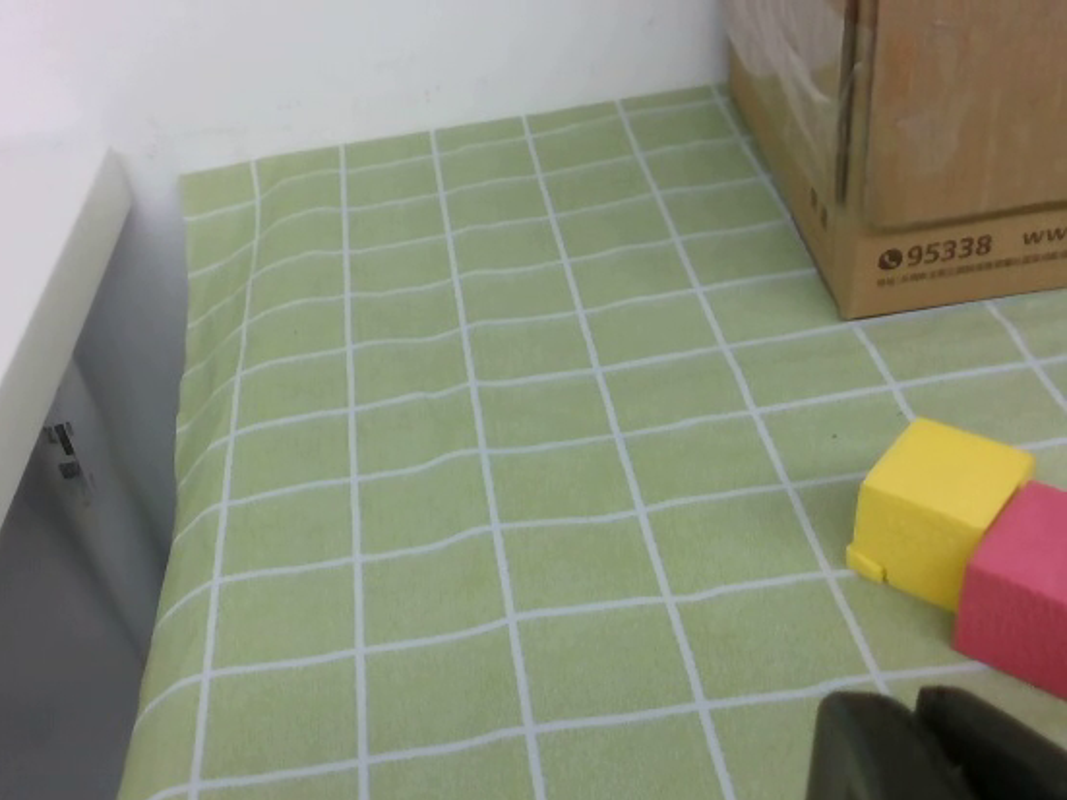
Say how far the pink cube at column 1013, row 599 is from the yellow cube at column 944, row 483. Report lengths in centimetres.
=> ~4.0 centimetres
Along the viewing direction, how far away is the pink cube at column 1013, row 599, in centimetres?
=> Depth: 30.0 centimetres.
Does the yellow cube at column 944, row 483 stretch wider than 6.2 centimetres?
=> No.
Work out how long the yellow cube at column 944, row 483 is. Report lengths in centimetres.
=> Probably 4.8 centimetres.
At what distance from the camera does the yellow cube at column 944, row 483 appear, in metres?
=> The depth is 0.326 metres.
